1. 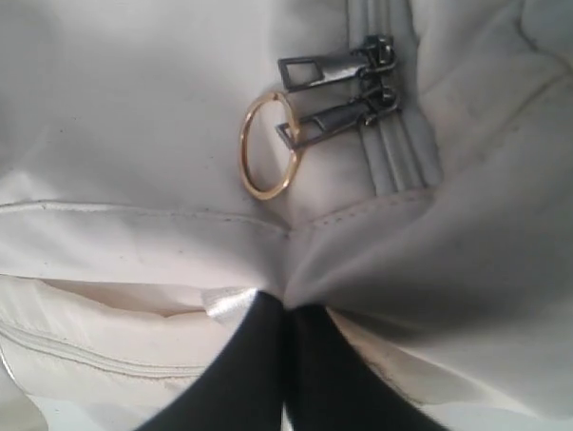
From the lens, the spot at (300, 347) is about three inches away.
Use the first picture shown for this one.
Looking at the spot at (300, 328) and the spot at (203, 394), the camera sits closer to the spot at (203, 394).
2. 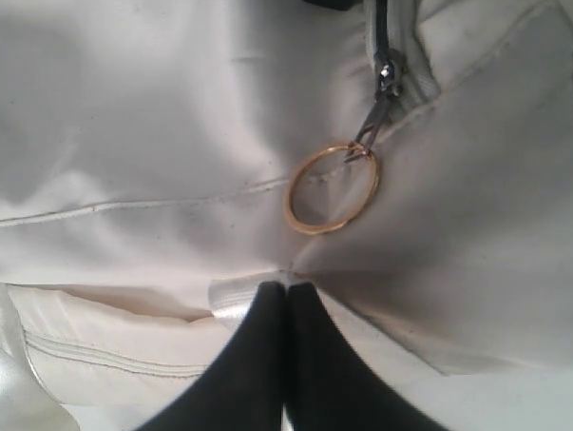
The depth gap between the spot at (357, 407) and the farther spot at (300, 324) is one inch.
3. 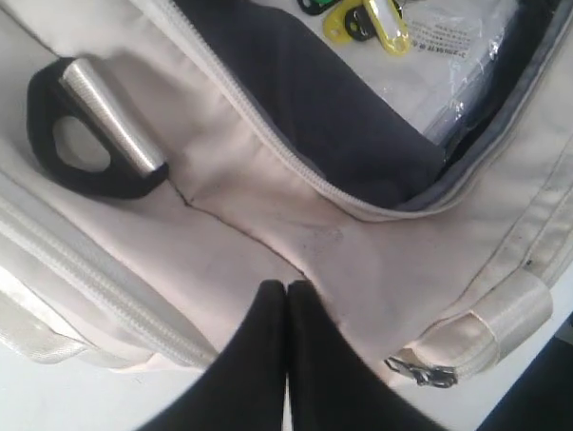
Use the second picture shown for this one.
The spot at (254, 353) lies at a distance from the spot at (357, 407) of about one inch.
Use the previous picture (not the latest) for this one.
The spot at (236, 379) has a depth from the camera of three inches.
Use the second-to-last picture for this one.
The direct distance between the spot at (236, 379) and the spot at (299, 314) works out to one inch.
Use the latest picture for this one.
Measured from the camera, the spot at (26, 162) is five inches away.
